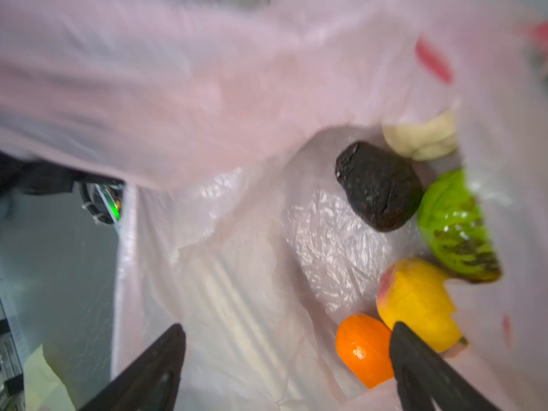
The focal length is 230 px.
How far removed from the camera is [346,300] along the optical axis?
23.1 cm

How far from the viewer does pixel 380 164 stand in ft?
0.575

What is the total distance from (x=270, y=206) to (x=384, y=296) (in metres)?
0.145

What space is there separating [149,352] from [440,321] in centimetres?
17.7

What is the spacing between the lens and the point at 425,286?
6.33 inches

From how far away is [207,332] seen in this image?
0.303 meters

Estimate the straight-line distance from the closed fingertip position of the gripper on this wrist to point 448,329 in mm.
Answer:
132

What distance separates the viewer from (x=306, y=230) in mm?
251

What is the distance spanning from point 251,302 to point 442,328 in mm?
192

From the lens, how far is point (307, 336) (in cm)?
24.8

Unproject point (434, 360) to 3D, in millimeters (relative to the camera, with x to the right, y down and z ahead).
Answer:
(50, 45, 69)

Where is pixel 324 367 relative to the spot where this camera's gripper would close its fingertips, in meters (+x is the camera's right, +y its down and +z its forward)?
(0.047, 0.108, 0.144)

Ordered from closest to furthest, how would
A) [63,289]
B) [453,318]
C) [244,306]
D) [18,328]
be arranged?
[453,318] → [244,306] → [63,289] → [18,328]

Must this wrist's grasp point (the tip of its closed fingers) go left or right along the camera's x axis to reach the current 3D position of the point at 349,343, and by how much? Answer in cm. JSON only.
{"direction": "right", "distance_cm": 5.7}

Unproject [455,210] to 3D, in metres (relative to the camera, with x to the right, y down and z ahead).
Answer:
(0.121, 0.003, 0.146)

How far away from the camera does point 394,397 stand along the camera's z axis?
6.62 inches

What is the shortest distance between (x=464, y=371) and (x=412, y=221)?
108mm

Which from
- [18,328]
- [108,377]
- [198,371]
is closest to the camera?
[198,371]

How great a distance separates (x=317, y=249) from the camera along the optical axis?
0.804ft

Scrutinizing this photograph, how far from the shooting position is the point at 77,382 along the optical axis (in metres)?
0.405

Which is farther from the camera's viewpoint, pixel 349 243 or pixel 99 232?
pixel 99 232

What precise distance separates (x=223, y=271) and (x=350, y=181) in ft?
0.632

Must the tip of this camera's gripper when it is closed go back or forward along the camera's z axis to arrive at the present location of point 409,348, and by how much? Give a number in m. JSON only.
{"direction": "back", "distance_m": 0.017}

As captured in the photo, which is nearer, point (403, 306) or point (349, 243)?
point (403, 306)

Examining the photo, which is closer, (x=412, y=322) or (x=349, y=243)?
(x=412, y=322)

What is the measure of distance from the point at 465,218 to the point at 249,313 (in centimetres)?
23.4

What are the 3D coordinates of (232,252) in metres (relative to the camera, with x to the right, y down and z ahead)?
(-0.050, 0.055, 0.290)
